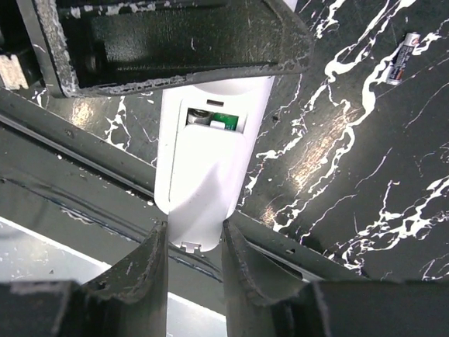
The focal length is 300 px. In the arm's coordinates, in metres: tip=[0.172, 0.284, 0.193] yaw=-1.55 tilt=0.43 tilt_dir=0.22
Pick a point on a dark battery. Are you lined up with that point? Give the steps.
Dark battery: pixel (412, 40)
Where the gripper would land: (200, 229)
Error right in the picture ≈ 0.165 m
Error up in the picture ≈ 0.083 m
Picture right, in the arm's axes = (cos(yaw), sin(yaw)) = (cos(-1.55), sin(-1.55)) = (0.021, -1.000)
Picture up, in the arm's axes = (-sin(yaw), cos(yaw)) = (1.000, 0.021)
Move = error right × picture right + error up × picture up = 0.165 × (0.021, -1.000) + 0.083 × (1.000, 0.021) = (0.086, -0.163) m
Goal = tip + move = (0.172, 0.284) + (0.086, -0.163) = (0.258, 0.121) m
Distance to move = √(0.086² + (-0.163)²) = 0.184 m
Lined up (within 0.02 m)? 0.184 ≥ 0.02, so no
